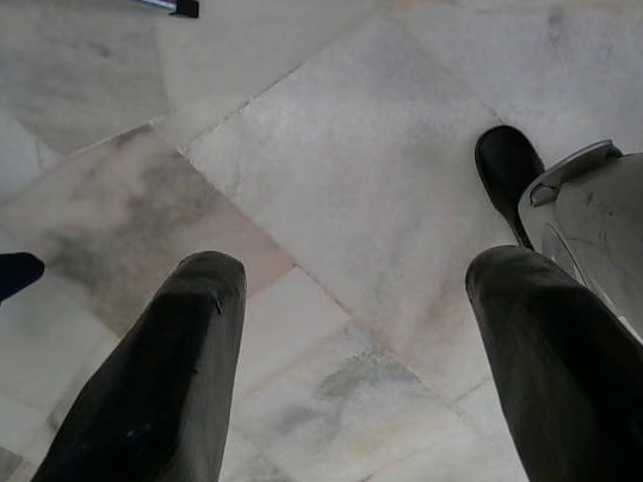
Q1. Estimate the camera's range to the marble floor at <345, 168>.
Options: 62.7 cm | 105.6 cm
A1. 62.7 cm

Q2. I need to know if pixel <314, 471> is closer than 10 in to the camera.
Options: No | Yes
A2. No

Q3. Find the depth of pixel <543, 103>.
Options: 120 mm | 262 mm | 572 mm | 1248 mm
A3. 572 mm

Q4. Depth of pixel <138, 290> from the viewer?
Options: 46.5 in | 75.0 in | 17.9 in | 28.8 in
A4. 28.8 in

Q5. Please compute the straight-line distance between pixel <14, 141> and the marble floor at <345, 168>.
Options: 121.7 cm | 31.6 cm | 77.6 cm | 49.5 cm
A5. 49.5 cm

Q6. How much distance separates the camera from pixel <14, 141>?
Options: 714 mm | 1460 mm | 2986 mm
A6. 714 mm

